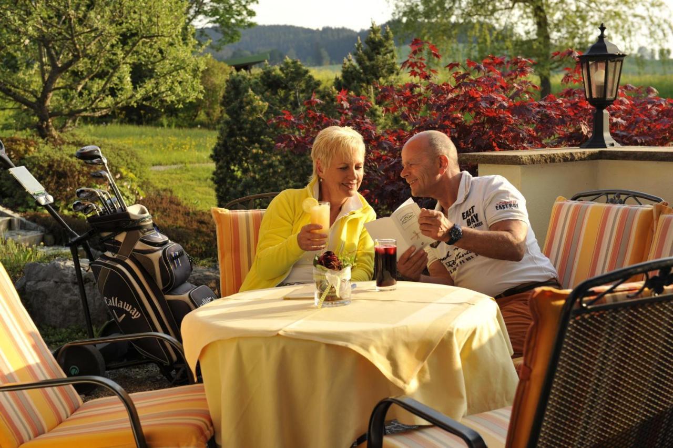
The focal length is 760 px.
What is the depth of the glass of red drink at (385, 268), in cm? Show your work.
Edges: (385, 239), (385, 290)
True span ~ 18.9 cm
Apparent span = 290 - 239 = 51 px
Distance = focal length * true span / apparent span = 760 * 18.9 / 51 = 281.6 cm
